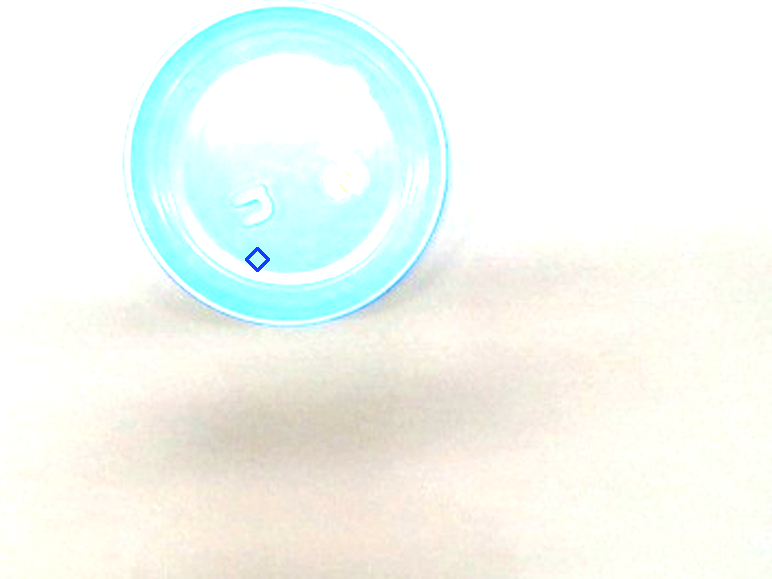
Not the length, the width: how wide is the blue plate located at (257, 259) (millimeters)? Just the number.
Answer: 198
